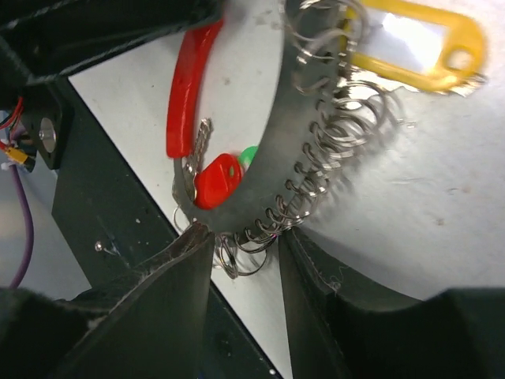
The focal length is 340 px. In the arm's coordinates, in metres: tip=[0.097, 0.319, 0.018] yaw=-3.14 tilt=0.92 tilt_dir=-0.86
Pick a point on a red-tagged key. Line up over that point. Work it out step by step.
Red-tagged key: pixel (218, 179)
Where the gripper would land: (253, 227)
Offset right in the image ≈ -0.025 m
Offset up in the image ≈ 0.018 m
Image right, in the arm's axes = (cos(yaw), sin(yaw)) = (cos(-3.14), sin(-3.14)) = (-1.000, -0.002)
Image up, in the arm's axes = (-sin(yaw), cos(yaw)) = (0.002, -1.000)
Move = offset right * image right + offset up * image up = -0.025 * (-1.000, -0.002) + 0.018 * (0.002, -1.000) = (0.025, -0.018) m
Goal = tip + move = (0.097, 0.319) + (0.025, -0.018) = (0.122, 0.301) m
Distance to move = sqrt(0.025^2 + (-0.018)^2) = 0.031 m
Lined up before the move (within 0.02 m)? 0.031 >= 0.02, so no
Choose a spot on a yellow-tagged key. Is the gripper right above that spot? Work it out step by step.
Yellow-tagged key: pixel (420, 47)
Where the gripper would land: (253, 227)
Offset right in the image ≈ 0.060 m
Offset up in the image ≈ 0.071 m
Image right, in the arm's axes = (cos(yaw), sin(yaw)) = (cos(-3.14), sin(-3.14)) = (-1.000, -0.002)
Image up, in the arm's axes = (-sin(yaw), cos(yaw)) = (0.002, -1.000)
Move = offset right * image right + offset up * image up = 0.060 * (-1.000, -0.002) + 0.071 * (0.002, -1.000) = (-0.060, -0.071) m
Goal = tip + move = (0.097, 0.319) + (-0.060, -0.071) = (0.037, 0.248) m
Distance to move = sqrt((-0.060)^2 + (-0.071)^2) = 0.093 m
Lined up (within 0.02 m)? 0.093 >= 0.02, so no
